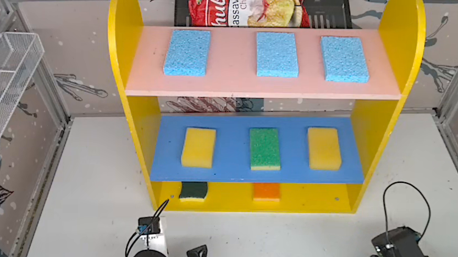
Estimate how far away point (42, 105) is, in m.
1.184
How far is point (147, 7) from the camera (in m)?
1.012
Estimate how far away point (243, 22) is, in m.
0.893
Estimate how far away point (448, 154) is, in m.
1.139
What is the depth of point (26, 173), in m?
1.148
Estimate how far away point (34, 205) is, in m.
1.089
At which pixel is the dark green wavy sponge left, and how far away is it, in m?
(189, 189), 1.027 m
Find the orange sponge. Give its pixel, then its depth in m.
(263, 191), 1.025 m
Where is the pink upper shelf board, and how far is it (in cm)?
(232, 72), 74.0 cm
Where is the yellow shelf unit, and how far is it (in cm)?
(233, 119), 127.1 cm
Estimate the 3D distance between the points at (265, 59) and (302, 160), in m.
0.293
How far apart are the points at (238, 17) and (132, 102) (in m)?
0.329
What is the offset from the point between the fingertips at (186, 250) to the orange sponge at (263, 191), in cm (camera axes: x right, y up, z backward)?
17.1, 9.4, -21.8
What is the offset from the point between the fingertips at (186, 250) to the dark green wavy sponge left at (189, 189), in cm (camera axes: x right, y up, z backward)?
-1.8, 10.1, -21.9
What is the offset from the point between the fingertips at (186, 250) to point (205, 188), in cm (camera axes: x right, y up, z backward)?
2.4, 10.3, -22.3
